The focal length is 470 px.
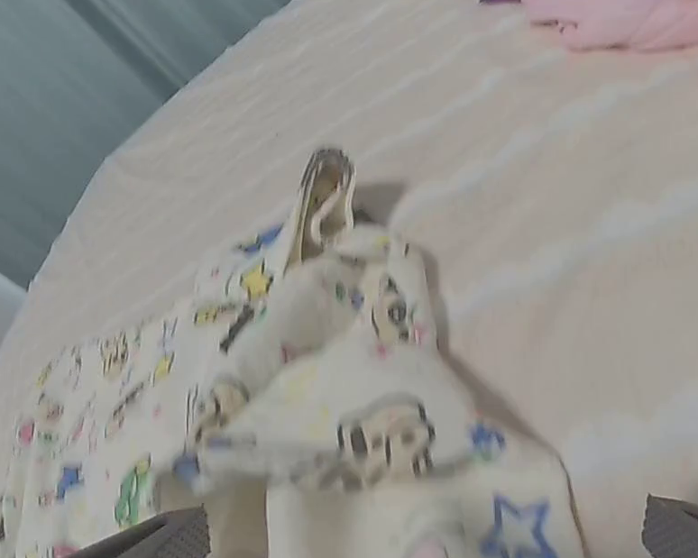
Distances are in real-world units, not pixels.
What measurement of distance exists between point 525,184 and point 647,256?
2.87 inches

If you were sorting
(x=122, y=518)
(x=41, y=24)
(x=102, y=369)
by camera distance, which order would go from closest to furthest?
(x=122, y=518) < (x=102, y=369) < (x=41, y=24)

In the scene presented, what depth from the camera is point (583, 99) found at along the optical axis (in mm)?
209

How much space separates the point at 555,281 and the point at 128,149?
1277 millimetres

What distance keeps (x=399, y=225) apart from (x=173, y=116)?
3.020 ft

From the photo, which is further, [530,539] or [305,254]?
[305,254]

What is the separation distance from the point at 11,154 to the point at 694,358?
7.277 ft

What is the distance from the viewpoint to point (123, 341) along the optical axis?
0.394 m

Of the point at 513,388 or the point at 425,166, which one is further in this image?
the point at 425,166

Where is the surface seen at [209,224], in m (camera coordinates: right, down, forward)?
(-0.129, -0.050, 0.426)

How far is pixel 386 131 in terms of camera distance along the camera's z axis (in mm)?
316

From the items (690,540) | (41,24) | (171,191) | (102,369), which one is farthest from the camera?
(41,24)

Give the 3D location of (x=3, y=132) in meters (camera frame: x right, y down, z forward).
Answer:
(-1.380, -0.568, 1.601)

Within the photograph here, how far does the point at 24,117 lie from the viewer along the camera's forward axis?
1564mm

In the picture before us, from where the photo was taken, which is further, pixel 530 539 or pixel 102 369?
pixel 102 369

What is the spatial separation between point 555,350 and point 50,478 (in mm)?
408

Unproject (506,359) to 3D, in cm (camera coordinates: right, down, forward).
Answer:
(5.6, 2.9, 16.0)

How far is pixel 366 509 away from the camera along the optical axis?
157mm

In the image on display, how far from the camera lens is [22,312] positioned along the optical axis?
3.029ft

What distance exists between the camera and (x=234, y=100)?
0.683 meters

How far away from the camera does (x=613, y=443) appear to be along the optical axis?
0.118m

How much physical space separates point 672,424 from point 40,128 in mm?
2062

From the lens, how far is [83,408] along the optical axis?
0.383 meters
